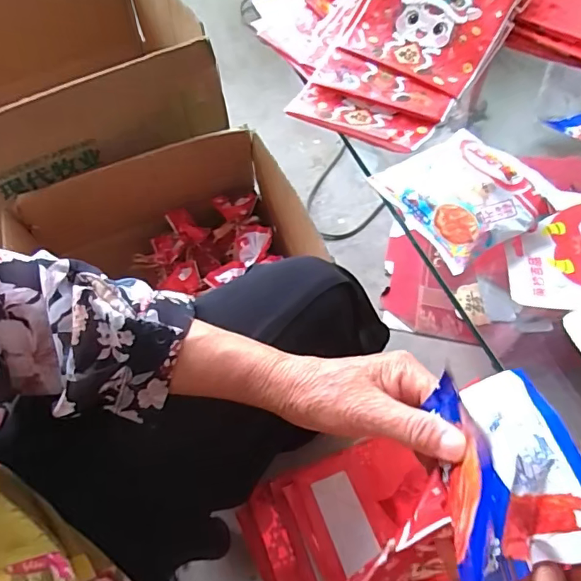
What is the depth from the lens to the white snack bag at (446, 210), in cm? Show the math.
Edges: (412, 228), (518, 159)
Real span across the view ≈ 10.7 cm
Span in pixels = sqrt((518 - 412)^2 + (228 - 159)^2) = 126 px
Focal length ≈ 480 px
Distance = focal length * real span / span in pixels = 480 * 10.7 / 126 = 40.8 cm
